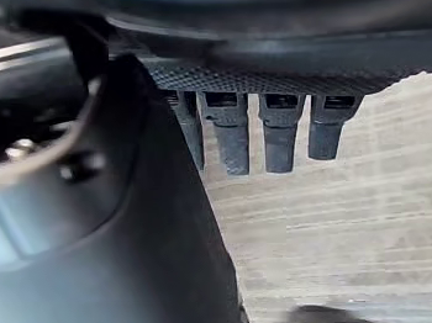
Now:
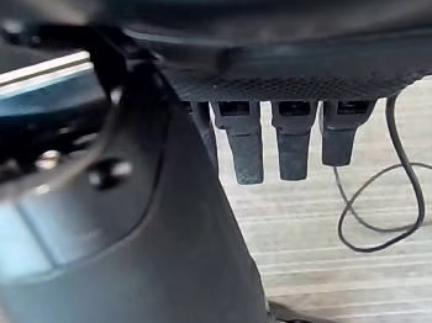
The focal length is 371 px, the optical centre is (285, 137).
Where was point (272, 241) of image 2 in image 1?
[425, 225]
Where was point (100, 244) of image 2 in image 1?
moved
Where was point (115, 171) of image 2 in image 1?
moved
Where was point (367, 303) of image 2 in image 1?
out of view
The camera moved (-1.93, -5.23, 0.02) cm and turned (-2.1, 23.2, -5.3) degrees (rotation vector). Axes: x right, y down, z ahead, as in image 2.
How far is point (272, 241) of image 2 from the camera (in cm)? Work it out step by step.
In image 1: (425, 225)
Lens distortion: small
Without the rotation = (425, 225) rotated by (2.1, -23.2, 5.3) degrees = (261, 211)
Parallax in y = 211 - 241 = -30 px
Pixels from centre = 211 - 137 = 74 px
Depth = (focal length · move down - pixels from centre · move ahead) / parallax = (371 · (-5.23) - 74 · 0.02) / (-30) = (-1940.33 - 1.48) / (-30) = -1941.81 / (-30) = 64.7 cm
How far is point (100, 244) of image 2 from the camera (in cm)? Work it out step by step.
In image 1: it moved, so can't triangulate
Estimated depth ≈ 5.4 cm
